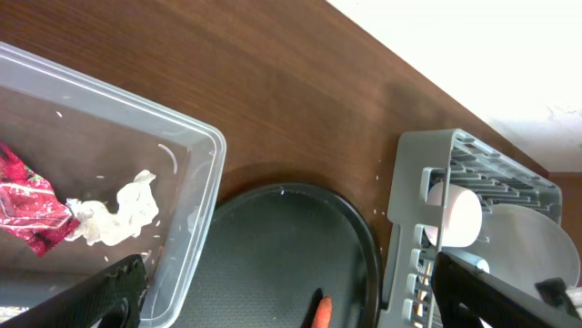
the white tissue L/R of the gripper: left
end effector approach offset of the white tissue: 163 mm
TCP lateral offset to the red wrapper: left: 234 mm
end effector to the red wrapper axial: 149 mm
